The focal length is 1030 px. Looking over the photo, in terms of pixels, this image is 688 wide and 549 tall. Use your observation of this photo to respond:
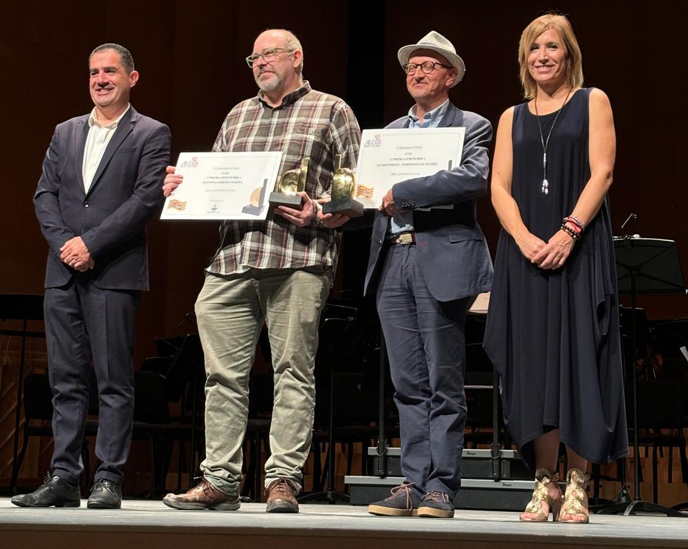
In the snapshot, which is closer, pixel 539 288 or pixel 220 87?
pixel 539 288

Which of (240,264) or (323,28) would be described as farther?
(323,28)

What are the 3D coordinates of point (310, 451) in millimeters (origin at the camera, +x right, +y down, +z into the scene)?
(-226, 1201, 7012)

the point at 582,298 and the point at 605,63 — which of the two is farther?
the point at 605,63

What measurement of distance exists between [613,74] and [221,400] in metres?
7.27

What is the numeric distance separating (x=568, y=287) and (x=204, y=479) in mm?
1234

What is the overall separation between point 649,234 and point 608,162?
6.54 metres

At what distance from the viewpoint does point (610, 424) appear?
2.80 meters

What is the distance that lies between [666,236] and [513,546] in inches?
299

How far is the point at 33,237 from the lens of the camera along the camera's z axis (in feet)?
24.1

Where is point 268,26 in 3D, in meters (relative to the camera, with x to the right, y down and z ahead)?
(-0.69, -2.26, 9.38)

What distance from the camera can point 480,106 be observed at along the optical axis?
32.6 feet

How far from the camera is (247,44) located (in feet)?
30.2

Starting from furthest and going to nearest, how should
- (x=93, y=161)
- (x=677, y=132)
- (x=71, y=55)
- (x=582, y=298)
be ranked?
(x=677, y=132), (x=71, y=55), (x=93, y=161), (x=582, y=298)

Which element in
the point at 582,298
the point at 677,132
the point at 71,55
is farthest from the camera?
the point at 677,132

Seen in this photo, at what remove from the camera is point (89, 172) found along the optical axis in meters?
3.40

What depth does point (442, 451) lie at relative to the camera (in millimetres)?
3001

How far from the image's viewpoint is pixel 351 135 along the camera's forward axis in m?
3.35

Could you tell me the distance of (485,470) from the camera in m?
4.44

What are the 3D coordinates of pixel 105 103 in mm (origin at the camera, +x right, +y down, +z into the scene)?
(-795, -572, 3440)

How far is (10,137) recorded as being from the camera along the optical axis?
714cm

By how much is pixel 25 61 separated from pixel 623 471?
4.94m

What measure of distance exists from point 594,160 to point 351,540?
1404mm
